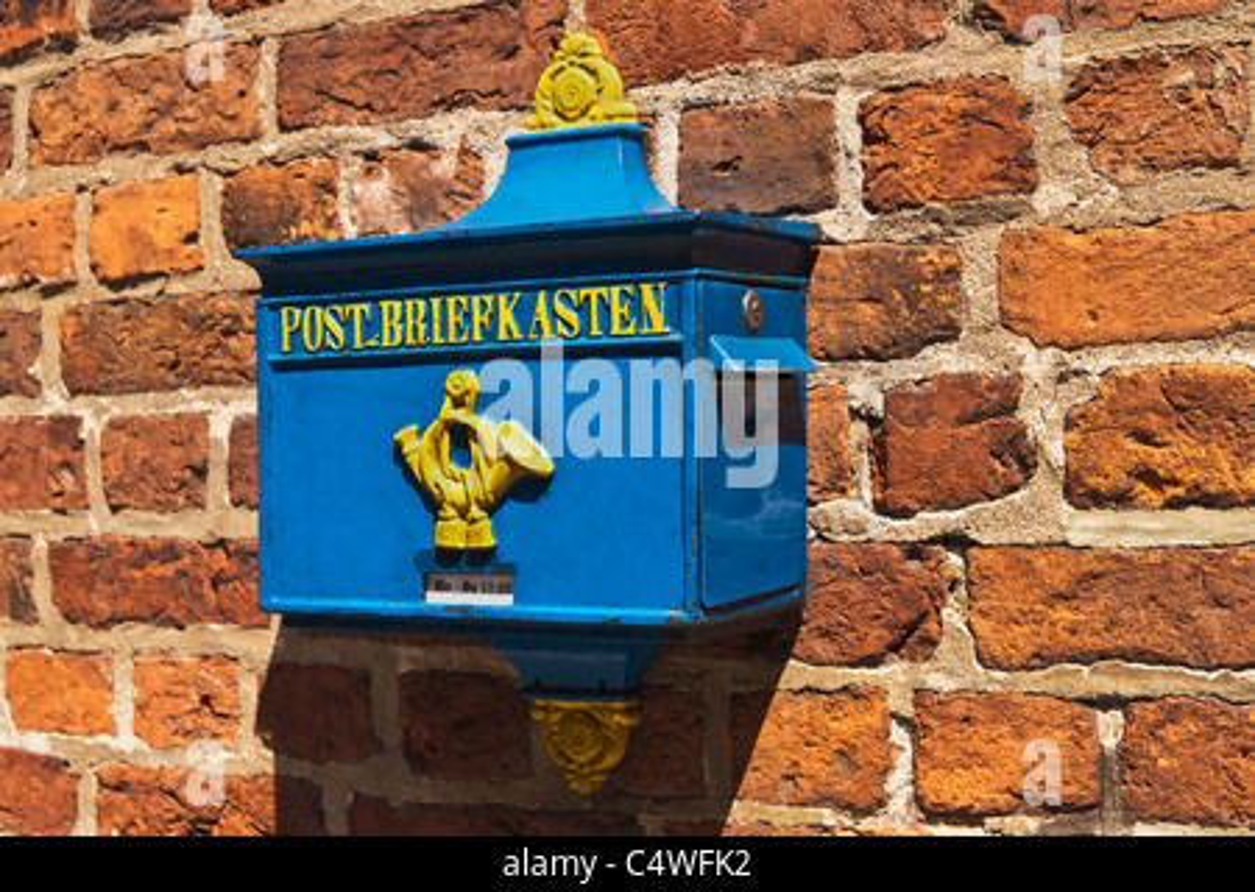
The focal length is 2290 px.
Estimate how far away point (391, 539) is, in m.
2.007
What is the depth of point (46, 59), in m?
2.493
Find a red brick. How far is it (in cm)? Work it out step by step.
Location: (143, 110)
Endpoints: (32, 126), (257, 93)
Span in the image = √((257 - 32)² + (126 - 93)²) = 227 px
Actual span ≈ 24.2 cm
Depth = focal length · actual span / span in the image = 2290 · 24.2 / 227 = 244.1 cm
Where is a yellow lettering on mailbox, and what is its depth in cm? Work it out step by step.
Location: (475, 319)
Endpoints: (280, 330), (665, 308)
Span in the image = √((665 - 280)² + (330 - 308)²) = 386 px
Actual span ≈ 33.3 cm
Depth = focal length · actual span / span in the image = 2290 · 33.3 / 386 = 197.6 cm
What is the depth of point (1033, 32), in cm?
202.8
